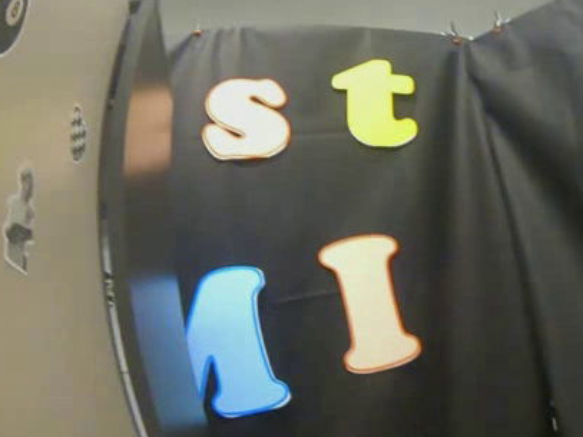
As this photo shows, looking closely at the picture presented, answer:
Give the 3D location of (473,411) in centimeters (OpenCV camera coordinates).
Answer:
(14.3, 17.8, 31.8)

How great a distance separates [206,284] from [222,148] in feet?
0.409

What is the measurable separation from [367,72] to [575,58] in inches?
7.61

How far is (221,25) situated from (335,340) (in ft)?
1.190

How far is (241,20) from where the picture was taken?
440 mm

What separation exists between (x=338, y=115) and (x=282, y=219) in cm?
12.4

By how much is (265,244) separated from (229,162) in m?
0.083

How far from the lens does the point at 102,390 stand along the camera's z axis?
0.122 m

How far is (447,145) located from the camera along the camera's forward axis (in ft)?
1.325

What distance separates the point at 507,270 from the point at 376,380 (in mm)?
148

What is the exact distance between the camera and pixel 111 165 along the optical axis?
15.0cm

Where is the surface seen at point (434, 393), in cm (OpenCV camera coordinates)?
(11.3, 16.2, 33.4)

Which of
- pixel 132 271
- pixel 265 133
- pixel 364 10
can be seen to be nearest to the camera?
pixel 132 271

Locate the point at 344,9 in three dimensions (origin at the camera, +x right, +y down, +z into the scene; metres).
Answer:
(0.034, -0.273, 0.478)

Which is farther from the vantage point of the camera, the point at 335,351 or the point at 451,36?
the point at 451,36

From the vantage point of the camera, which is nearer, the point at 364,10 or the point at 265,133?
the point at 265,133

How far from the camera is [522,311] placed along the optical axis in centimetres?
31.4

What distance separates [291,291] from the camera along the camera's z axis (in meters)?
0.350

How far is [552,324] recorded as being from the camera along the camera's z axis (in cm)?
28.5

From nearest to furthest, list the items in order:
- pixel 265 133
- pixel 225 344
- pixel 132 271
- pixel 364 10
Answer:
pixel 132 271 → pixel 225 344 → pixel 265 133 → pixel 364 10

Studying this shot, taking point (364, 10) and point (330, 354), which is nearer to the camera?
point (330, 354)

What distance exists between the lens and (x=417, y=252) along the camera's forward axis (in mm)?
372

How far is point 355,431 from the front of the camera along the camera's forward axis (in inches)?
12.62
